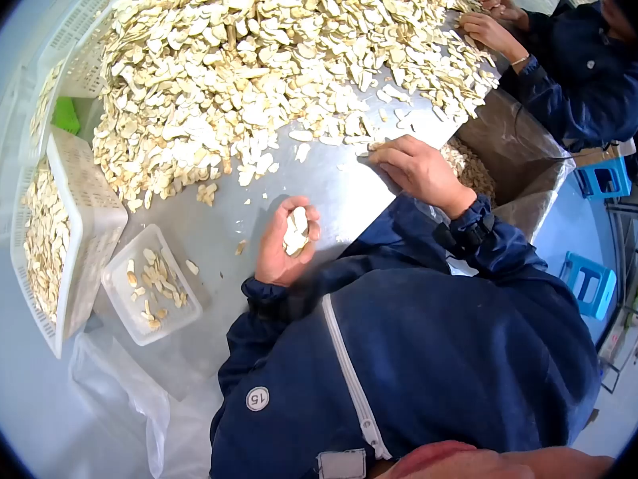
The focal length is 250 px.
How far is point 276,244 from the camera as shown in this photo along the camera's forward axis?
34.4cm

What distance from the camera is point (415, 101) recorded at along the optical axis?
0.36m

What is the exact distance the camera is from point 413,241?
47.5 cm

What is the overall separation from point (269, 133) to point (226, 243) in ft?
0.67

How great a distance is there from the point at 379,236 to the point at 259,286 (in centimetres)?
24.0

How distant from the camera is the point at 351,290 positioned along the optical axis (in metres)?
0.27

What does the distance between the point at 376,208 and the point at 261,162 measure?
206 millimetres

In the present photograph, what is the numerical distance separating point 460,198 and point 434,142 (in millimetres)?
128

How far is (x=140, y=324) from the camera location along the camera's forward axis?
43.9 centimetres

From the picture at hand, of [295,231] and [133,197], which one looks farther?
[133,197]

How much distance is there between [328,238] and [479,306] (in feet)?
0.89

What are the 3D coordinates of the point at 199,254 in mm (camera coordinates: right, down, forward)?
(-224, 30, 423)

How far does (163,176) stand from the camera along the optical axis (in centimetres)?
38.5

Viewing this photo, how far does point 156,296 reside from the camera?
42.7 centimetres

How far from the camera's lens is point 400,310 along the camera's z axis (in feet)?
0.70

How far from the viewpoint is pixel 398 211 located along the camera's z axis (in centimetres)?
46.4

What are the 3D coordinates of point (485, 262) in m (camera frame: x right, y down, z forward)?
(0.246, 0.037, 0.302)

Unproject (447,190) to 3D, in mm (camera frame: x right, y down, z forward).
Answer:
(185, -69, 315)

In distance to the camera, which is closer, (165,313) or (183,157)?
(183,157)

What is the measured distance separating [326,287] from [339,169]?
0.625 ft

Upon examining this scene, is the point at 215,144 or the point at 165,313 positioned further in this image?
the point at 165,313
